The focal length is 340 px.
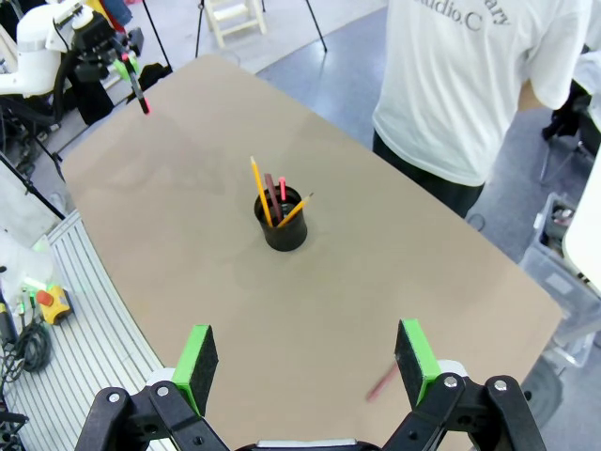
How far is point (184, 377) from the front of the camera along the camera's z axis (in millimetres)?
103

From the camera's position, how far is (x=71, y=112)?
2.461m

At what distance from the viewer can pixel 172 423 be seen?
0.081 m

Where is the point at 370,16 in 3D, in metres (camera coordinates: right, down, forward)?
(0.641, -2.004, 2.662)

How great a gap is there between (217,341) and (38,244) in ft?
2.527

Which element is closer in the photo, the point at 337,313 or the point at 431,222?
the point at 337,313

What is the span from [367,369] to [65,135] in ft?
9.693

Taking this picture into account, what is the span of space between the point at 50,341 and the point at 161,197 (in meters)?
0.534

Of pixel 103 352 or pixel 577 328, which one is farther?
pixel 577 328

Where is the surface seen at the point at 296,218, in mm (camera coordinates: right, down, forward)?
(-8, -25, 562)

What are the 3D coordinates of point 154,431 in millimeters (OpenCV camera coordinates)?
(-48, 64, 90)

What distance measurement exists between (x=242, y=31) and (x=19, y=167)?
2381 millimetres

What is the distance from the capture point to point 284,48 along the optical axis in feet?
8.227

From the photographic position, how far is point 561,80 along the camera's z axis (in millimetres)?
441

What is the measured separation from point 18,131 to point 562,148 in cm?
467.4

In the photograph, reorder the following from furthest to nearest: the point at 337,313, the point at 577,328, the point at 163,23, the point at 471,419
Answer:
the point at 163,23
the point at 577,328
the point at 337,313
the point at 471,419

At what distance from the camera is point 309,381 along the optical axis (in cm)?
52.5

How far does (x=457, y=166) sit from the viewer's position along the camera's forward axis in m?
0.715

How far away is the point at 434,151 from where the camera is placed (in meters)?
0.716

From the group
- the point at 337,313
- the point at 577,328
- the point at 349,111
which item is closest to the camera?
the point at 337,313

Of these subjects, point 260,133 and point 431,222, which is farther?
point 260,133

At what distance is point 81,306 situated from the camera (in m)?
0.772

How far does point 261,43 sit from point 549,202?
2.455 m
